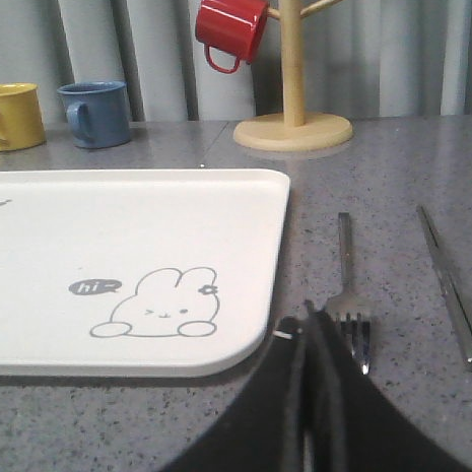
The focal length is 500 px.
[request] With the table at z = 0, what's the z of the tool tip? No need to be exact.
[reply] I'd estimate 88 mm.
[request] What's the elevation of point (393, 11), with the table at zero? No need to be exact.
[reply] Its height is 131 mm.
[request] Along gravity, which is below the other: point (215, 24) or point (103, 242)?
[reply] It's point (103, 242).
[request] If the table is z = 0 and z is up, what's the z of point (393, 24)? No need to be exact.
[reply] It's 116 mm up.
